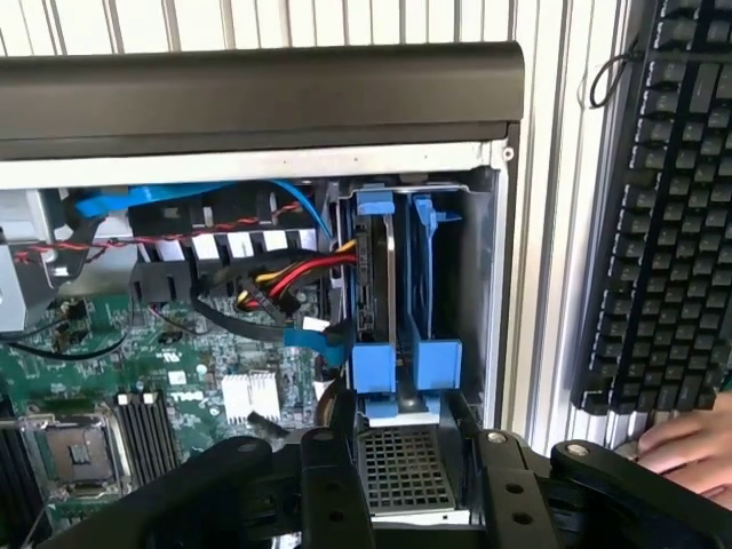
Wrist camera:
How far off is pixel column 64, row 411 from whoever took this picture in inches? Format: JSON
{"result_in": 14.9}
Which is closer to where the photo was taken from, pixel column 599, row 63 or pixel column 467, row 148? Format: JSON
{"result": "pixel column 467, row 148"}
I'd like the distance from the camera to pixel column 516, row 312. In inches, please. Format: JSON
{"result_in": 15.7}
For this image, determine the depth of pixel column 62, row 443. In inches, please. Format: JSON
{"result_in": 15.3}
